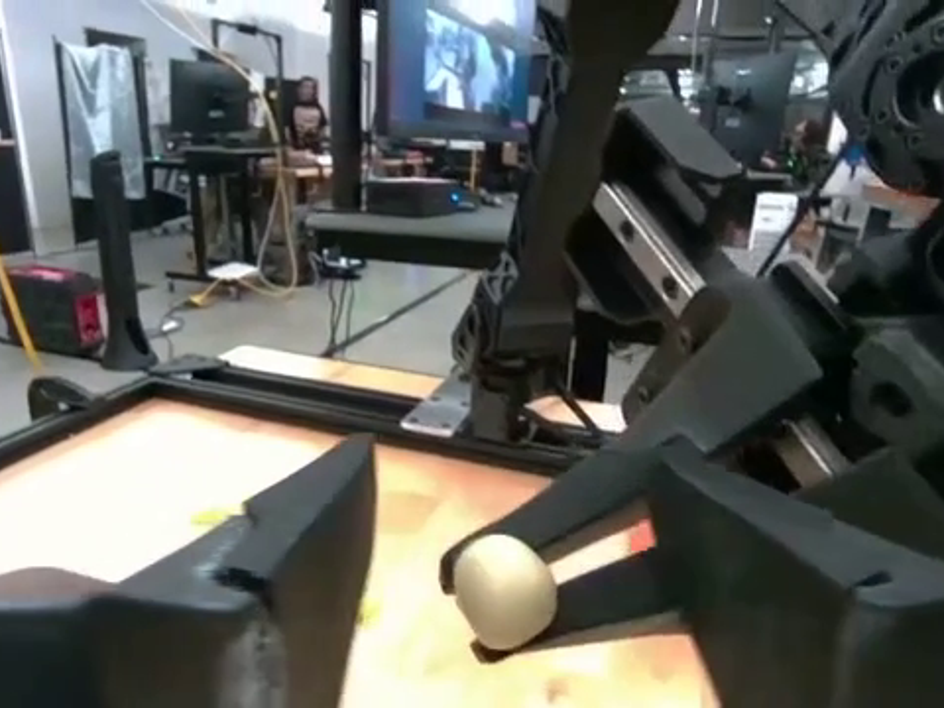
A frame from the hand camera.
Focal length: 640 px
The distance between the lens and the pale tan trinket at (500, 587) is 10 centimeters.
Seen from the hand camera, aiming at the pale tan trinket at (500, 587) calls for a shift down.
